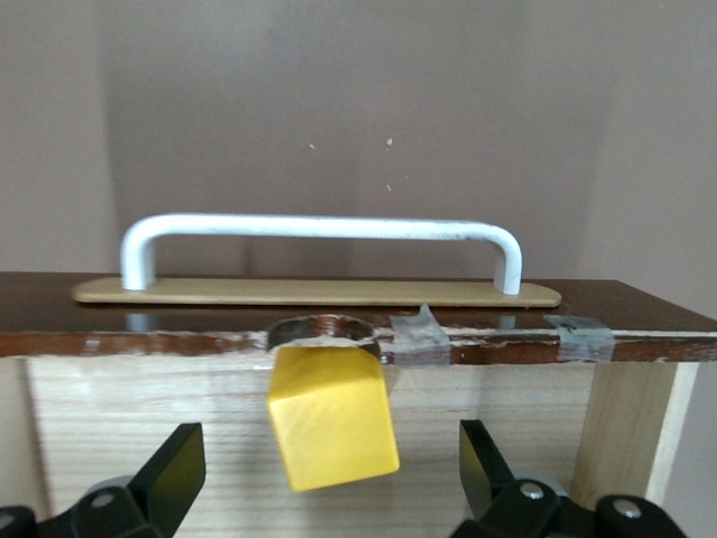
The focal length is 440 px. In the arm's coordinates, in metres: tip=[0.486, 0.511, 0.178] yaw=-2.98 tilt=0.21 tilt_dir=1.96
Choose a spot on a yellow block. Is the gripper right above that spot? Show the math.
Yellow block: at (329, 411)
Going straight down, the gripper lands at: (332, 415)
Gap right in the picture ≈ -0.001 m
Gap up in the picture ≈ 0.002 m
Picture right, in the arm's axes = (cos(yaw), sin(yaw)) = (cos(-2.98), sin(-2.98)) = (-0.987, -0.161)
Picture up, in the arm's axes = (-sin(yaw), cos(yaw)) = (0.161, -0.987)
Move = gap right · picture right + gap up · picture up = -0.001 · (-0.987, -0.161) + 0.002 · (0.161, -0.987) = (0.001, -0.002) m
Target = tip + move = (0.486, 0.511) + (0.001, -0.002) = (0.487, 0.509) m
Distance to move = √(0.001² + (-0.002)²) = 0.002 m
Lined up (within 0.02 m)? 0.002 < 0.02, so yes
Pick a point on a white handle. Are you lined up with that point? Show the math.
White handle: at (138, 254)
Going straight down, the gripper lands at: (332, 415)
Gap right in the picture ≈ -0.074 m
Gap up in the picture ≈ 0.062 m
Picture right, in the arm's axes = (cos(yaw), sin(yaw)) = (cos(-2.98), sin(-2.98)) = (-0.987, -0.161)
Picture up, in the arm's axes = (-sin(yaw), cos(yaw)) = (0.161, -0.987)
Move = gap right · picture right + gap up · picture up = -0.074 · (-0.987, -0.161) + 0.062 · (0.161, -0.987) = (0.083, -0.049) m
Target = tip + move = (0.486, 0.511) + (0.083, -0.049) = (0.569, 0.462) m
Distance to move = √(0.083² + (-0.049)²) = 0.096 m
Lined up (within 0.02 m)? 0.096 ≥ 0.02, so no
